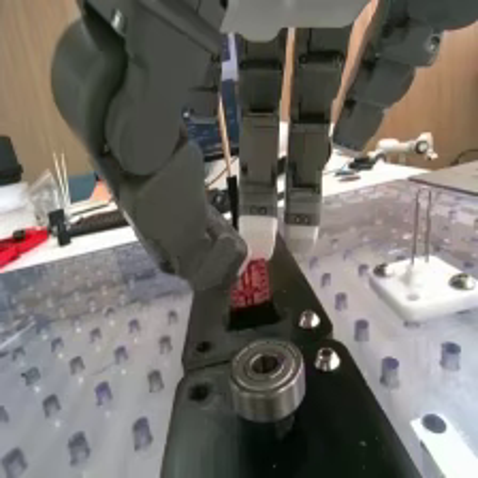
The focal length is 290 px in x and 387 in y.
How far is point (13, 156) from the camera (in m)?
1.141
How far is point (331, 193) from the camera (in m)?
0.673
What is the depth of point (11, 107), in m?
2.475
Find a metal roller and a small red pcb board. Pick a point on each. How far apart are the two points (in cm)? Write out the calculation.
Metal roller: pixel (267, 378), depth ≈ 8.5 cm
Small red pcb board: pixel (252, 287), depth ≈ 14.7 cm
Offset across the image ≈ 1.3 cm
Depth offset = 14.7 - 8.5 = 6.2 cm
Distance = √(offset across the image² + depth offset²) = √(1.3² + 6.2²) = 6.3 cm
